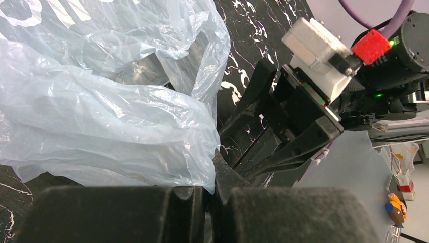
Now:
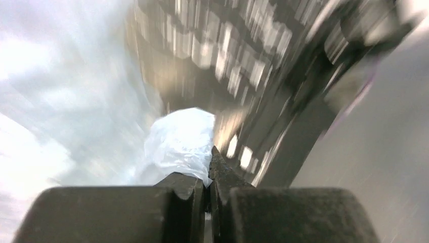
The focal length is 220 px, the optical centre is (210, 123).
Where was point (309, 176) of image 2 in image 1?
hidden
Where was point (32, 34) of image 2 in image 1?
out of view
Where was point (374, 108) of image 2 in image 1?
[332, 163]
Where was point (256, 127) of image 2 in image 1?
[254, 158]
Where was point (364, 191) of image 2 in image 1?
hidden
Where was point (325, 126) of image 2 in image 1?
[302, 171]
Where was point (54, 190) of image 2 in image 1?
on the gripper
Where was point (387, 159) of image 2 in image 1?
hidden
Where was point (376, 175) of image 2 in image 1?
hidden
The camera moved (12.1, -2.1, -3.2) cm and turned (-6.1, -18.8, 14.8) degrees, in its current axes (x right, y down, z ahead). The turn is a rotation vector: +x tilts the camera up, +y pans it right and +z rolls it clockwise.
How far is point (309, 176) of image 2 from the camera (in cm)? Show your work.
In image 1: hidden, so can't triangulate
Depth by eye ≈ 36.4 cm
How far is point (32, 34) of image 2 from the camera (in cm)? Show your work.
In image 1: out of view, so can't triangulate
Depth by eye ≈ 30.2 cm
